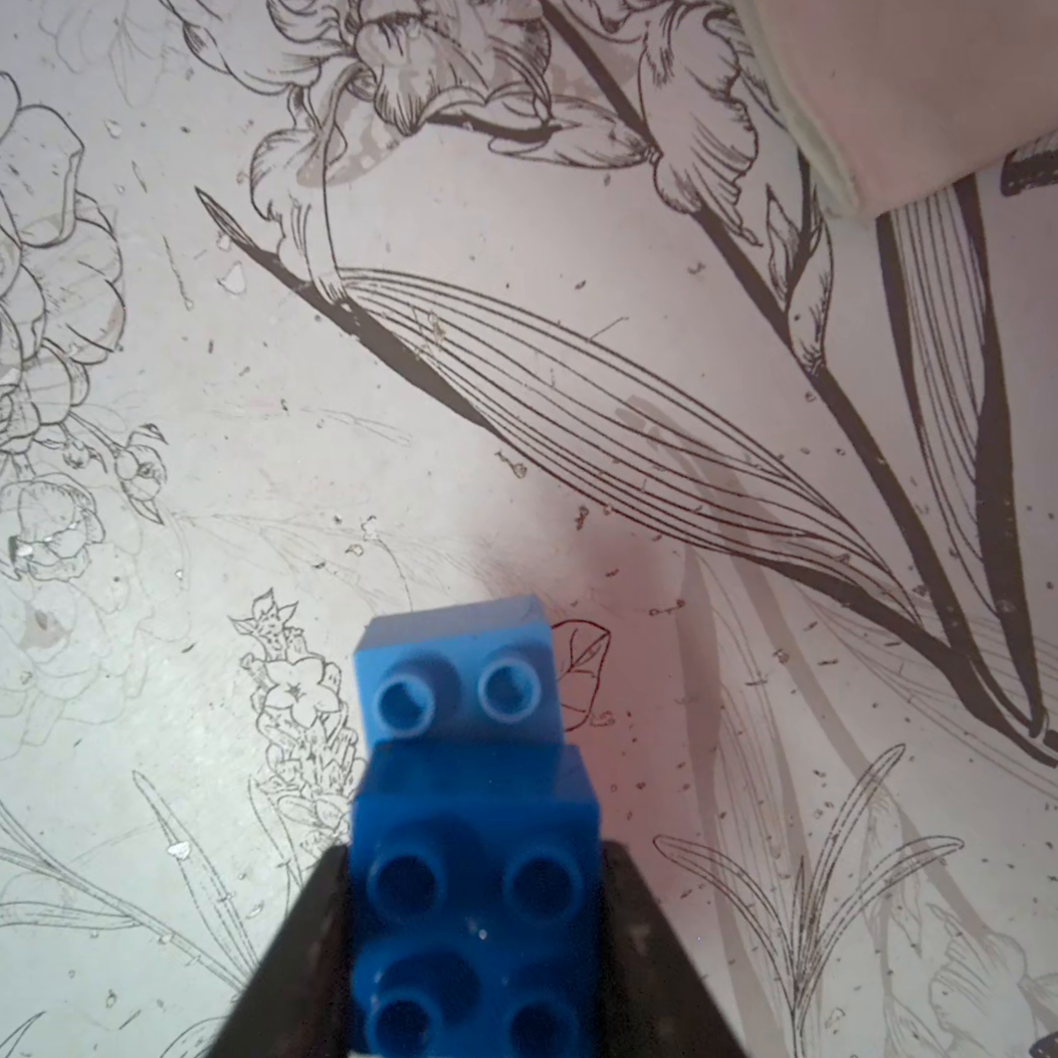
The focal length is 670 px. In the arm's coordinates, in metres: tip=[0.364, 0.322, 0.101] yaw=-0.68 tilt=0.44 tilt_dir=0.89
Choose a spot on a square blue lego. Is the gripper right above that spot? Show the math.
Square blue lego: pixel (452, 670)
Where the gripper would land: (477, 883)
Error right in the picture: about -0.004 m
Error up in the picture: about 0.027 m
Picture right, in the arm's axes = (cos(yaw), sin(yaw)) = (cos(-0.68), sin(-0.68)) = (0.778, -0.629)
Picture up, in the arm's axes = (-sin(yaw), cos(yaw)) = (0.629, 0.778)
Move = error right * picture right + error up * picture up = -0.004 * (0.778, -0.629) + 0.027 * (0.629, 0.778) = (0.014, 0.024) m
New position = tip + move = (0.364, 0.322) + (0.014, 0.024) = (0.378, 0.346) m
Distance to move = sqrt(0.014^2 + 0.024^2) = 0.028 m
Lined up (within 0.02 m)? 0.028 >= 0.02, so no
